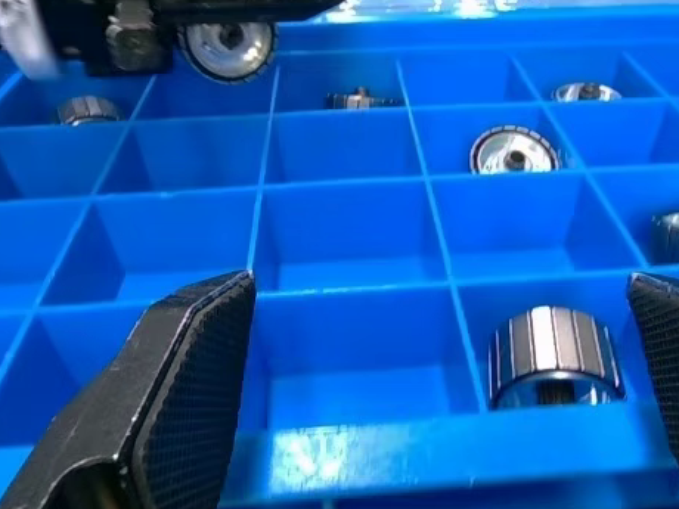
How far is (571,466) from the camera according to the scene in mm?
95

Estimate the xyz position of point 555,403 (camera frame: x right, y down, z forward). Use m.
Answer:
(0.051, 0.035, 0.133)

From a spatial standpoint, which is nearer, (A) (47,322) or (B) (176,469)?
(B) (176,469)

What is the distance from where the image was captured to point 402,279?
0.20m

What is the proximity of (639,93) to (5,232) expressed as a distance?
0.25m

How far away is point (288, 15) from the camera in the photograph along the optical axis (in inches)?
7.32

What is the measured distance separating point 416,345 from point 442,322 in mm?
12

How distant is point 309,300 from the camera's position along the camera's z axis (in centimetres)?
15.2

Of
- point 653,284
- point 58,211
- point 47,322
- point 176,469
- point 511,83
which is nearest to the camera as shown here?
point 176,469

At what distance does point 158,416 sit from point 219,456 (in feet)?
0.06

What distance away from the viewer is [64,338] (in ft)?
0.50

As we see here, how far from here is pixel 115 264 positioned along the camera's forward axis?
197mm

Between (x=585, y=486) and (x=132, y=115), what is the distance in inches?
8.02

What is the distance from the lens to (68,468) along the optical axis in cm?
5.9

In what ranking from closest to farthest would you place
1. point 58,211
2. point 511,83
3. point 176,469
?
point 176,469
point 58,211
point 511,83

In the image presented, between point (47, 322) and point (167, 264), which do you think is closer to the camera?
point (47, 322)

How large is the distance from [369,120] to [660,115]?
0.12 meters

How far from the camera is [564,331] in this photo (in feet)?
0.46

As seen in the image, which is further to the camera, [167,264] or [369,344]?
[167,264]

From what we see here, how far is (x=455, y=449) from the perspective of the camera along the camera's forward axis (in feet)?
0.33

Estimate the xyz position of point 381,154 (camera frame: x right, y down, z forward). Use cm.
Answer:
(1.7, -3.9, 22.4)

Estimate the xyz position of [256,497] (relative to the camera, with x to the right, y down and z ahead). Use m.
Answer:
(-0.013, 0.039, 0.095)

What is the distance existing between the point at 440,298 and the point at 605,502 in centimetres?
6.4
